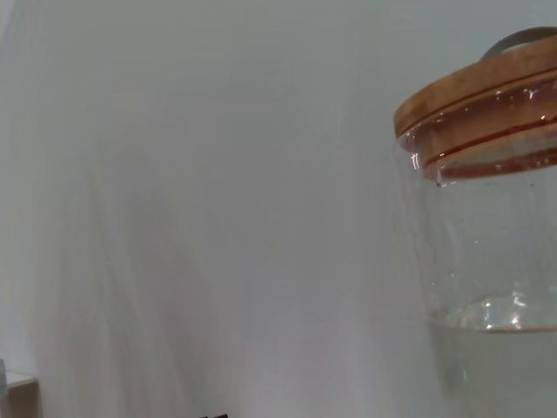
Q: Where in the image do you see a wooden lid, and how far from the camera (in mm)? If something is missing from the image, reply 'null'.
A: (479, 91), 252 millimeters
